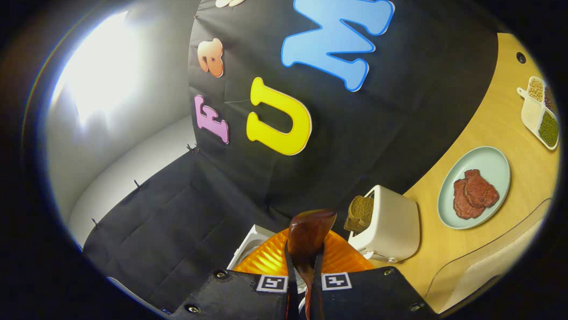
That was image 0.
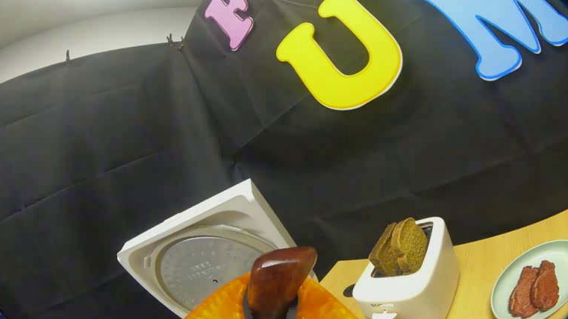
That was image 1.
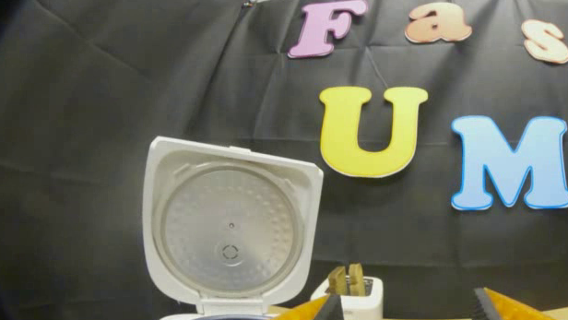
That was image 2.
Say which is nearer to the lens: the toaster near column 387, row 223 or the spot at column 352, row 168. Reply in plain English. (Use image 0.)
The toaster near column 387, row 223 sits closer.

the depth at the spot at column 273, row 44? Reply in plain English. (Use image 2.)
Approximately 112.7 cm.

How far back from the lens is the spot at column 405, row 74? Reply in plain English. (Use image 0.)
It's 31.0 cm away.

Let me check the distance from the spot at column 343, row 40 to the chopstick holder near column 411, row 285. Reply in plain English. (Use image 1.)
Straight line: 56.9 cm.

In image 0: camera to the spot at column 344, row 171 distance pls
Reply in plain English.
Estimated at 61.5 cm.

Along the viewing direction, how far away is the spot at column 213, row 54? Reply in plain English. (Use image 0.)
61.8 cm.

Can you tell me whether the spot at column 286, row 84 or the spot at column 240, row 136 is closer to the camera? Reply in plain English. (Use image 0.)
The spot at column 286, row 84, I think.

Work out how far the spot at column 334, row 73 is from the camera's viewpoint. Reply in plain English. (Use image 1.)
Depth: 54.8 cm.

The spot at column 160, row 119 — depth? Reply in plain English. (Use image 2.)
It's 96.8 cm away.

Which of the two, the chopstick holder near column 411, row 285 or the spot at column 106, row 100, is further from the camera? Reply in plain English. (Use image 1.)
It would be the spot at column 106, row 100.

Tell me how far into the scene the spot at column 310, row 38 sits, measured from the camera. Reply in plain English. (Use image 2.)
Around 107.8 cm.

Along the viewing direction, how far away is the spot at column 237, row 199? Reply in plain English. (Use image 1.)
Maybe 20.9 cm.

